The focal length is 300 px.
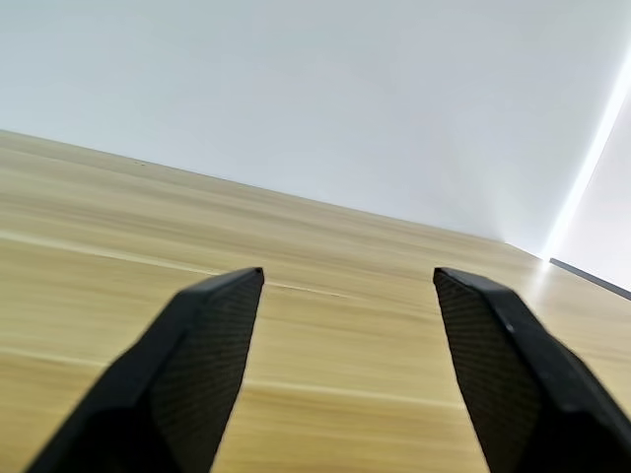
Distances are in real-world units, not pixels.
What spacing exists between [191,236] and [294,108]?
0.332 metres

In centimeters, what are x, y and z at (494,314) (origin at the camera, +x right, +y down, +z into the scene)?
(3.8, 1.3, 6.6)

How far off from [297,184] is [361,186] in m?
0.130

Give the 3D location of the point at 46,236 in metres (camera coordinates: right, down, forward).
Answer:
(-0.242, -0.016, 0.264)

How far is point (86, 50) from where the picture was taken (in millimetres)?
481

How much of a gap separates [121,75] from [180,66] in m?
0.099

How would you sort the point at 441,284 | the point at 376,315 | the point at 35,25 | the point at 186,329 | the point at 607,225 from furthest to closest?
the point at 607,225 → the point at 35,25 → the point at 376,315 → the point at 441,284 → the point at 186,329

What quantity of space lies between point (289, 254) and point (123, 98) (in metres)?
0.432

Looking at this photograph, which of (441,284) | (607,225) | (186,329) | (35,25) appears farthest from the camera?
(607,225)

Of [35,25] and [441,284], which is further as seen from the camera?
[35,25]

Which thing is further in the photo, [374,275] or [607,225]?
[607,225]

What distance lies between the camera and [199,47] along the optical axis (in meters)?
0.494

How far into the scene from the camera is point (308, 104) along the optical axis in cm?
53.8

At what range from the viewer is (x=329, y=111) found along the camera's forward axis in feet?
1.788

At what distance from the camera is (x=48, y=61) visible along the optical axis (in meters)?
0.482

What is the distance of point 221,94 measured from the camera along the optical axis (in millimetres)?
523

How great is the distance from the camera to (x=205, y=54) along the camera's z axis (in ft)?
1.637

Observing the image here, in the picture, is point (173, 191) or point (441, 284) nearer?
point (441, 284)

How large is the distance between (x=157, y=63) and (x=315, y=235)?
15.50 inches

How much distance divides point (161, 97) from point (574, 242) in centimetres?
93.7

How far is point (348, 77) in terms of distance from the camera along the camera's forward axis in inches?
20.65

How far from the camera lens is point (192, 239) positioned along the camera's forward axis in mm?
327

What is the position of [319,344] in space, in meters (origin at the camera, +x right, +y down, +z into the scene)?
(0.000, 0.065, 0.213)
